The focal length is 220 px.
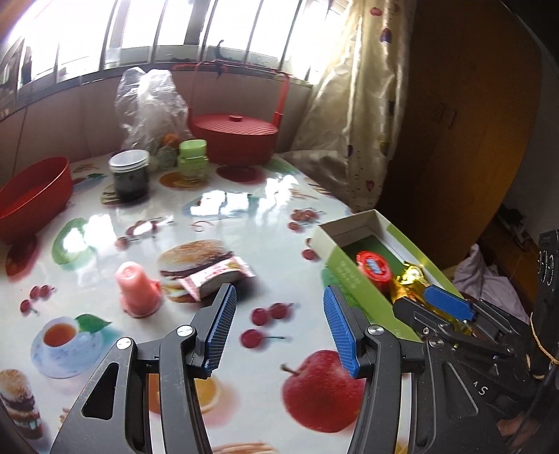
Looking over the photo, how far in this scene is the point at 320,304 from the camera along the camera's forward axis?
0.749ft

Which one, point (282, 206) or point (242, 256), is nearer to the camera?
point (242, 256)

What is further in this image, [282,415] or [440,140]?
[440,140]

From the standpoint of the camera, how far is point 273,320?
203 millimetres

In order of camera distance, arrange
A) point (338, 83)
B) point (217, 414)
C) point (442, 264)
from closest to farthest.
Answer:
point (217, 414), point (338, 83), point (442, 264)

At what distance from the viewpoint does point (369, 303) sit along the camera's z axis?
8.82 inches

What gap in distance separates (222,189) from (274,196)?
0.092m

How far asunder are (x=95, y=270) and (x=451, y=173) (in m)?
1.115

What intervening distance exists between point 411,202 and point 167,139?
974 millimetres

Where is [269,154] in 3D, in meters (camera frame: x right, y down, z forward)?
(-0.020, -0.192, 0.493)

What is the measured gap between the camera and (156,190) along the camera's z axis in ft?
1.033

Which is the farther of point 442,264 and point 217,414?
point 442,264

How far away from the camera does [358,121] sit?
61.6cm

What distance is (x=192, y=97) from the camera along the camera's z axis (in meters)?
0.457

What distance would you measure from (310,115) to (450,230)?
78.4 centimetres

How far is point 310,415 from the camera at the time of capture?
134 mm

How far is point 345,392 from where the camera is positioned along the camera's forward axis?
0.155m

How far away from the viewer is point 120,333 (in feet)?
0.473

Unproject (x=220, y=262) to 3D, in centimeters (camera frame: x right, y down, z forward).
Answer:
(-6.1, 2.9, 22.1)

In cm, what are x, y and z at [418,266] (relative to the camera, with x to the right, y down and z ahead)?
(22.6, 5.2, 28.8)

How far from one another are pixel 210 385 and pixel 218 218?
22.0 centimetres

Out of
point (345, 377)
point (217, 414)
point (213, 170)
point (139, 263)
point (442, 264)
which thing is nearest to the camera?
point (217, 414)

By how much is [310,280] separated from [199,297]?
0.129 meters
